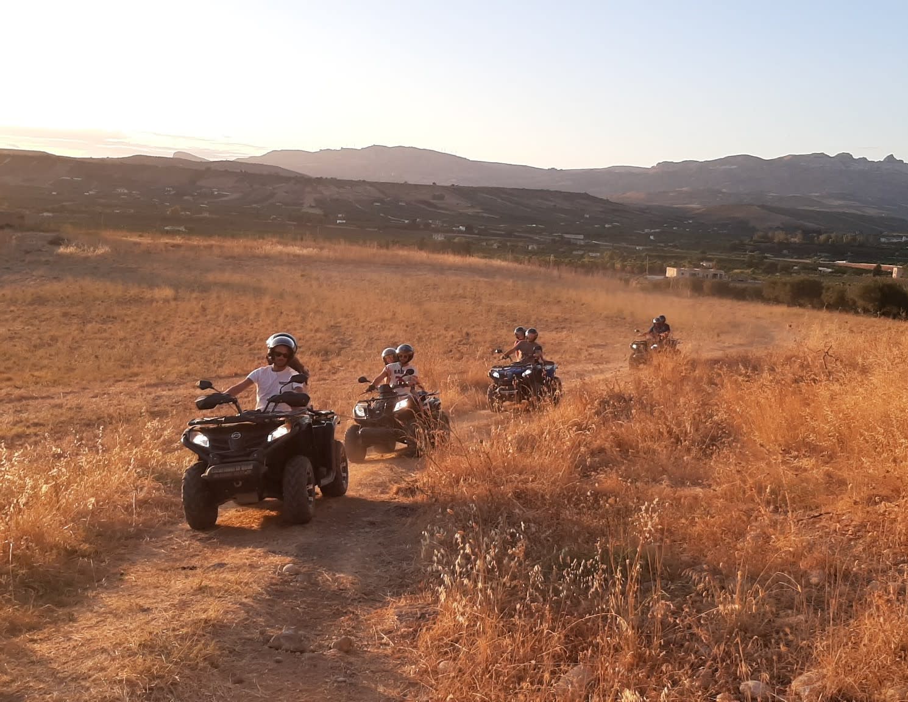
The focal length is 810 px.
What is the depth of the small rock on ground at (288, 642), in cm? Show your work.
Endpoints: (267, 642), (308, 648)
True size ≈ 25.1 cm
Apparent size = sqrt((308 - 267)^2 + (648 - 642)^2) = 41 px
Depth = focal length * true size / apparent size = 810 * 25.1 / 41 = 495.9 cm
